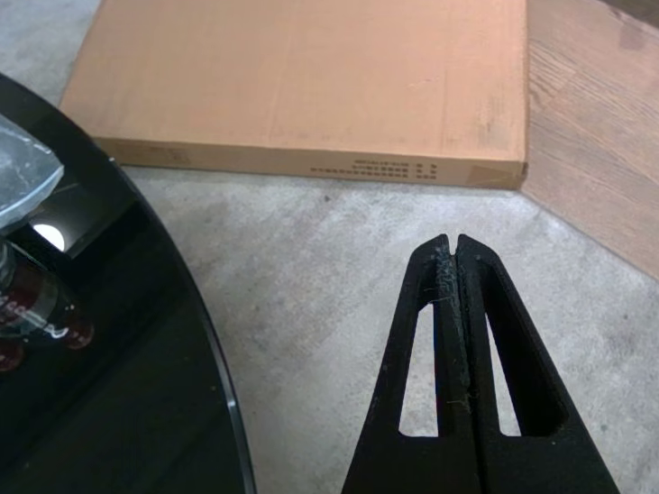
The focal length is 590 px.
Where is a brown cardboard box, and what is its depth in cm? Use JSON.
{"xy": [324, 65], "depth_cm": 90.4}
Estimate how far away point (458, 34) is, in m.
0.928
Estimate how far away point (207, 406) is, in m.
0.326
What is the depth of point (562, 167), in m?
0.913
